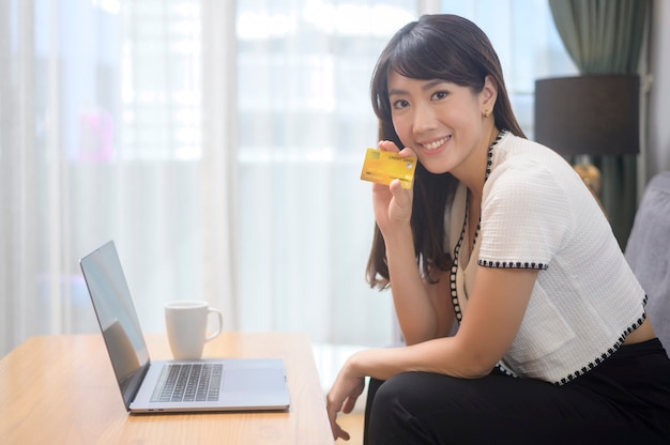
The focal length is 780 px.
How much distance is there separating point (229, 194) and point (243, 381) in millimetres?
1655

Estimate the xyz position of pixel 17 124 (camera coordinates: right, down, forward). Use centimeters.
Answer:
(-115, -35, 282)

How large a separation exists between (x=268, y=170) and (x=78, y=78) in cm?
77

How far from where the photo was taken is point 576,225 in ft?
4.51

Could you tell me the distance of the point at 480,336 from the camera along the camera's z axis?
4.46 feet

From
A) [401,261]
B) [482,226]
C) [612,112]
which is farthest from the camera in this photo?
[612,112]

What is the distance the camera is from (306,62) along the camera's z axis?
2.91 metres

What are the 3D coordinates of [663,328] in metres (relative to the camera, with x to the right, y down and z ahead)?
(0.69, 0.22, 1.63)

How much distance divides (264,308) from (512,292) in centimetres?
178

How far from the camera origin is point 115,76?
288 centimetres

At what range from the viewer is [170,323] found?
1475mm

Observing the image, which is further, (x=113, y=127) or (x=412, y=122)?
(x=113, y=127)

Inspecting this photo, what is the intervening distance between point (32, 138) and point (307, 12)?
1107 mm

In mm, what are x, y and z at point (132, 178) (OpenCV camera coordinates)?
(-758, -166, 2912)

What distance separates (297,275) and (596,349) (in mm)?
1703

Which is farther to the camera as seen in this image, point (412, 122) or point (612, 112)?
point (612, 112)

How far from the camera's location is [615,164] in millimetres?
2963

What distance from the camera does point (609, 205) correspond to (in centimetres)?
296

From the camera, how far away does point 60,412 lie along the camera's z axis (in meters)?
1.17

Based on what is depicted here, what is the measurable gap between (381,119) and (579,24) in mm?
1597

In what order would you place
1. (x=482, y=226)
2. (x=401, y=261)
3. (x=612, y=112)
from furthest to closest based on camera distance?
(x=612, y=112)
(x=401, y=261)
(x=482, y=226)

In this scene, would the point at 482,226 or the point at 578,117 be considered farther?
the point at 578,117

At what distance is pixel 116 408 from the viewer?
3.93 feet
